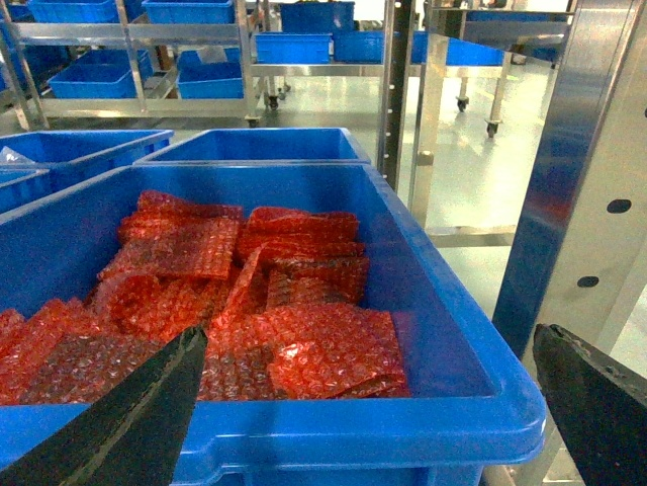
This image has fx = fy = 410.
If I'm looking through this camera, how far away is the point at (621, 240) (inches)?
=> 9.0 inches.
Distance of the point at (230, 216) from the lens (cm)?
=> The camera is 53.1 centimetres from the point at (230, 216).
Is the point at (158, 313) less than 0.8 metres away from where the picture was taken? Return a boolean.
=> True
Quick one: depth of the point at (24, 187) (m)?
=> 0.505 metres.
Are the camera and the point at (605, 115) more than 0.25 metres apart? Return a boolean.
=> False
